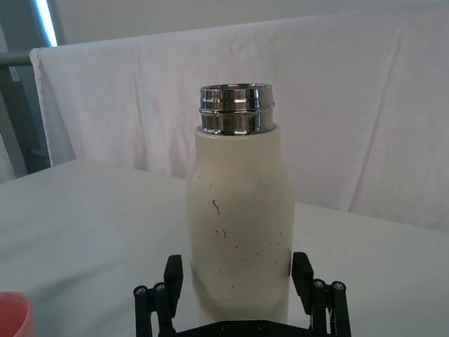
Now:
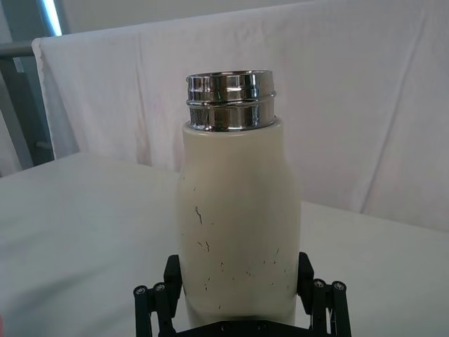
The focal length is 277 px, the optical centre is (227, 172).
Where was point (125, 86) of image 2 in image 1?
[123, 94]
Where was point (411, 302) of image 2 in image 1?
[394, 288]
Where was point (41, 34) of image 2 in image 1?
[37, 44]
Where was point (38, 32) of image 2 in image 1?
[34, 42]
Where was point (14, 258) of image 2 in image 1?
[22, 257]
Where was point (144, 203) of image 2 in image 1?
[145, 205]
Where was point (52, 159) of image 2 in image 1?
[49, 166]
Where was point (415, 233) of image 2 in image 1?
[398, 228]
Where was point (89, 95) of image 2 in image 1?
[87, 103]
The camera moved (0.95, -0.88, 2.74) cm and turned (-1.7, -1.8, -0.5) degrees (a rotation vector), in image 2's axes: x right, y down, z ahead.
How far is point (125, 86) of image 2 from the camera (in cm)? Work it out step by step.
Same point in image 1: (123, 94)
Lens distortion: small
Corrected for the turn = (123, 94) rotated by (1.7, 1.8, 0.5) degrees = (133, 85)
Disparity in x = 133 − 125 = 8 px, too small to triangulate
Depth ≈ 68.0 cm
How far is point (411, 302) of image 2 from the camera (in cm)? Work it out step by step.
Same point in image 1: (394, 288)
Lens distortion: small
Corrected for the turn = (394, 288) rotated by (1.7, 1.8, 0.5) degrees = (403, 282)
Disparity in y = 282 − 302 = -20 px
Pixels from centre = 282 − 172 = 110 px
Depth = (focal length × move down − pixels from centre × move ahead) ÷ disparity = (277 × (-0.88) − 110 × 2.74) ÷ (-20) = (-243.76 − 301.4) ÷ (-20) = -545.16 ÷ (-20) = 27.3 cm
